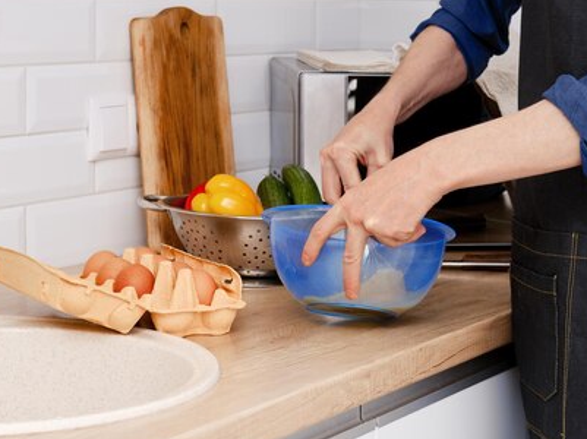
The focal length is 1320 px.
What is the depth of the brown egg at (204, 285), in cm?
137.9
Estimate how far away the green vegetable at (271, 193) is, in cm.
171.9
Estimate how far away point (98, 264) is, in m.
1.437
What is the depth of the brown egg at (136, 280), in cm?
139.5
